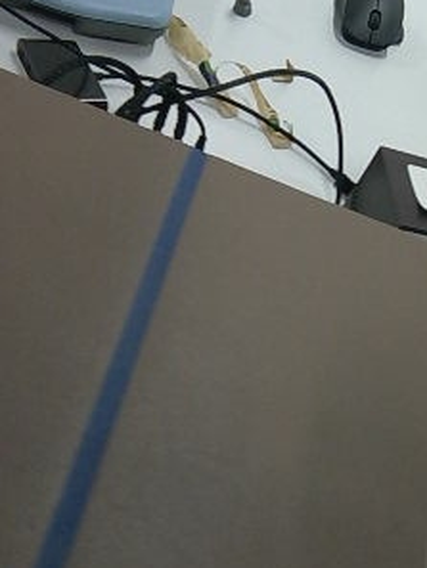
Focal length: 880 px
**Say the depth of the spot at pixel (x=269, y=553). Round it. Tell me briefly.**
34 centimeters.

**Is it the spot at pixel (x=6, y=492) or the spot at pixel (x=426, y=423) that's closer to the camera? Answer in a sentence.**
The spot at pixel (x=6, y=492) sits closer.

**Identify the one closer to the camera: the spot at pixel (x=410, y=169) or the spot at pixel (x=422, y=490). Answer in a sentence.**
I'd say the spot at pixel (x=422, y=490).

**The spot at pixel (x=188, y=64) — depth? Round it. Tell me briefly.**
Depth: 71 centimeters.

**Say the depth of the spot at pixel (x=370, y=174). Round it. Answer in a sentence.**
It's 62 centimeters away.

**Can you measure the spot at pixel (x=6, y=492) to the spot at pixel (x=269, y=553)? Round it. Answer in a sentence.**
It's about 10 centimeters.

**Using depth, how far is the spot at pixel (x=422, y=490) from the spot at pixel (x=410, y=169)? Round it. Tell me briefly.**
Somewhere around 28 centimeters.

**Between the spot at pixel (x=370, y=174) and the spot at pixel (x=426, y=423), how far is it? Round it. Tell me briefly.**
~25 centimeters

